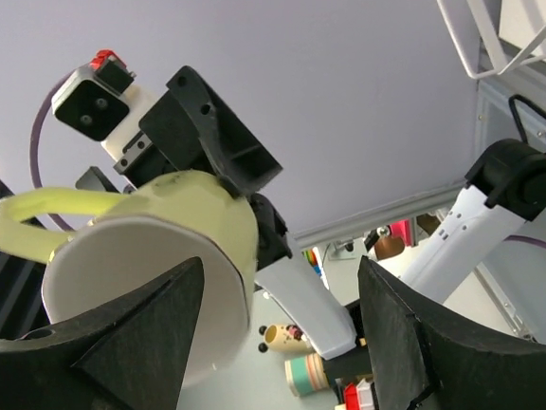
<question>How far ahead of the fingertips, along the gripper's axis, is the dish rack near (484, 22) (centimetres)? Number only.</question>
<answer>35</answer>
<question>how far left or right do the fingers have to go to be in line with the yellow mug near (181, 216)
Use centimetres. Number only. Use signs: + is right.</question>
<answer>-4</answer>
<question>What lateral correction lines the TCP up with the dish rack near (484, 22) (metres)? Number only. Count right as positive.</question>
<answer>+0.21</answer>
